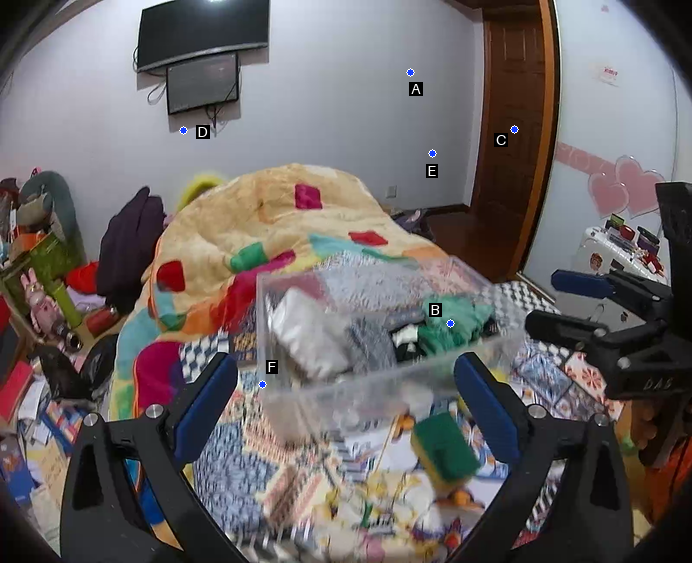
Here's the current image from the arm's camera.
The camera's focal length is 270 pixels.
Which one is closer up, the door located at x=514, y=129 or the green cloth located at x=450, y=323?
The green cloth is closer.
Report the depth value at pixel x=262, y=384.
Looks like 0.154 meters.
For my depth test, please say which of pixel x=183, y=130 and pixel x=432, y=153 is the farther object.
My answer is pixel x=432, y=153.
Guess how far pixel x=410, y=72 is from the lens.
Approximately 1.393 meters.
